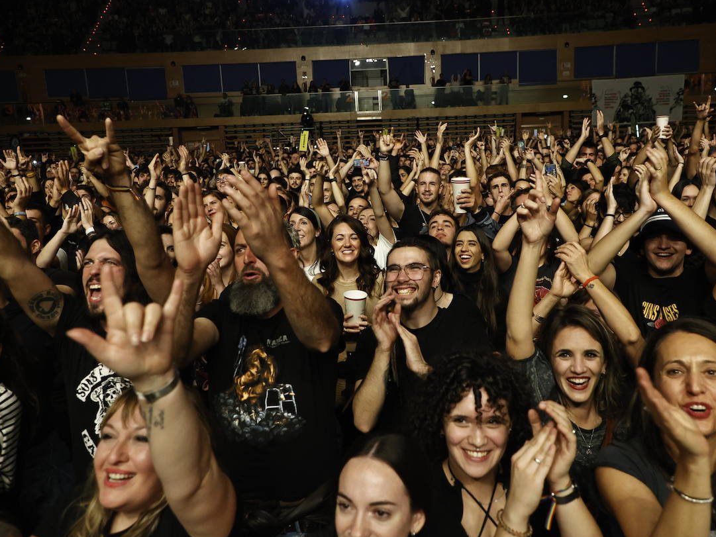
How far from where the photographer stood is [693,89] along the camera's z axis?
65.4 feet

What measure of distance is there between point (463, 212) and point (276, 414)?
138 inches

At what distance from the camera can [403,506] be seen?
1.76 m

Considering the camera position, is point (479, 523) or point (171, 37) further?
point (171, 37)

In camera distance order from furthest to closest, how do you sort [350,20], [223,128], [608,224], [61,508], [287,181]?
[350,20], [223,128], [287,181], [608,224], [61,508]

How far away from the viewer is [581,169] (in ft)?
25.5

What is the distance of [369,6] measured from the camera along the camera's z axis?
28.1 m

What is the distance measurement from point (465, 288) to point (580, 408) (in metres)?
1.78

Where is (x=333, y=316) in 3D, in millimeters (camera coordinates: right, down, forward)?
(-99, 196, 2460)

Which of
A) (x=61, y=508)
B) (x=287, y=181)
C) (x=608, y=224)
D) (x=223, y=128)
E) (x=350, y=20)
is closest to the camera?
(x=61, y=508)

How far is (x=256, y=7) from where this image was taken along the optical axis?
28798 mm

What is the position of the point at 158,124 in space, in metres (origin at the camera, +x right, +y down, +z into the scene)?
(-7.49, -5.42, 22.74)

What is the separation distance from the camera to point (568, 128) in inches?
824

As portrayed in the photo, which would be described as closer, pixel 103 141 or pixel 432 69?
pixel 103 141

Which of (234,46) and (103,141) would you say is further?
(234,46)

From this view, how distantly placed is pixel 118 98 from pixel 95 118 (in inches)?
115

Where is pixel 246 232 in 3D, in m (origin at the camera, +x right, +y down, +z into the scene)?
(-0.39, -0.13, 2.14)

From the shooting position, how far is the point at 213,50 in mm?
24868

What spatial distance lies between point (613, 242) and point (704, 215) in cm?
121

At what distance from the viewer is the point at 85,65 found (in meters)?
25.1

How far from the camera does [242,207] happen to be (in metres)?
2.11

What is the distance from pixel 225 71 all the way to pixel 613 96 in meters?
15.6

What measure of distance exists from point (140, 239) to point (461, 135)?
19.9 meters
